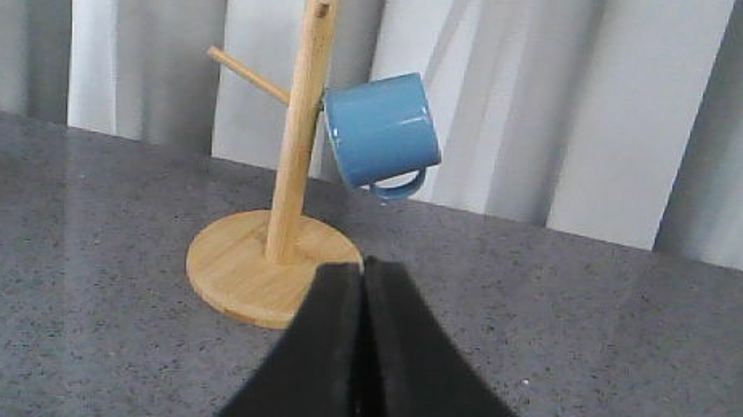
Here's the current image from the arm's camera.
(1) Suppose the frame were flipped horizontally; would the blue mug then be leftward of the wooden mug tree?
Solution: yes
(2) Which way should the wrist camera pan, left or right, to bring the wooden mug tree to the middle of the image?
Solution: left
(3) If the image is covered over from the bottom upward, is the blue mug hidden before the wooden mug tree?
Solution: no
